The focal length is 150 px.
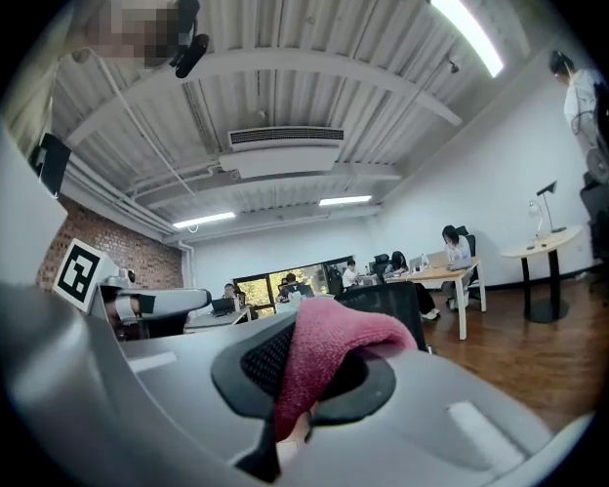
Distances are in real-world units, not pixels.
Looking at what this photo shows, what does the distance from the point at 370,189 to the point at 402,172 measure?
109.4 cm

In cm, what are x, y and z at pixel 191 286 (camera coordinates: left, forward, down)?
(275.3, 303.0, 105.2)

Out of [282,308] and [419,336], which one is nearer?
[419,336]

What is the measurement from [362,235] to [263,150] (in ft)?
12.420

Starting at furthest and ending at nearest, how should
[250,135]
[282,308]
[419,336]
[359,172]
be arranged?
[359,172] → [282,308] → [250,135] → [419,336]

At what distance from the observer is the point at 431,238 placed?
2451mm

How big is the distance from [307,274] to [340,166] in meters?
2.845

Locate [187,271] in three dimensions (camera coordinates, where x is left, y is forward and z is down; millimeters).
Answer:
(2903, 3095, 709)

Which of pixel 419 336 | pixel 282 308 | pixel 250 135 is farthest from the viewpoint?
pixel 282 308

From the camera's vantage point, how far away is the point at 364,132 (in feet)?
6.164

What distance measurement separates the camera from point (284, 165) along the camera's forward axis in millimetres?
1900

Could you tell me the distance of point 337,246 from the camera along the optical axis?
13.924ft

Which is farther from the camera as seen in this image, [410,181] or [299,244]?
[299,244]

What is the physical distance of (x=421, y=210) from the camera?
2.590m

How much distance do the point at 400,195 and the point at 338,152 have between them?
221.7 cm

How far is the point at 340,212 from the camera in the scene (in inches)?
139.36

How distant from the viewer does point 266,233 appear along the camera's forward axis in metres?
3.909

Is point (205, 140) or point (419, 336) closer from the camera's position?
point (419, 336)

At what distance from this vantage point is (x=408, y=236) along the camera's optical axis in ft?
9.996

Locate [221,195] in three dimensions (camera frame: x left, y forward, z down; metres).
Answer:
(1.697, 2.691, -0.968)

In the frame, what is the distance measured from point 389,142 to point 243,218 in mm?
3350

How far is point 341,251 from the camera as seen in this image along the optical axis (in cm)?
423.7

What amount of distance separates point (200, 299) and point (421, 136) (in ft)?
11.832
